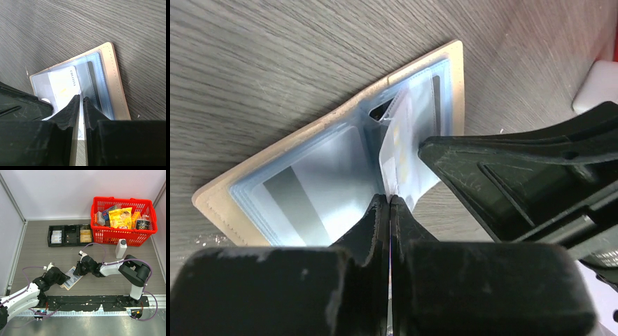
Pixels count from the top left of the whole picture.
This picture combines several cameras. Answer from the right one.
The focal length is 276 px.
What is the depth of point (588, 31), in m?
0.323
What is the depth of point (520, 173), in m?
0.156
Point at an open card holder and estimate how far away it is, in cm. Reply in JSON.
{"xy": [296, 189], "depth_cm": 13.3}
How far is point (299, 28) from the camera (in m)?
0.105
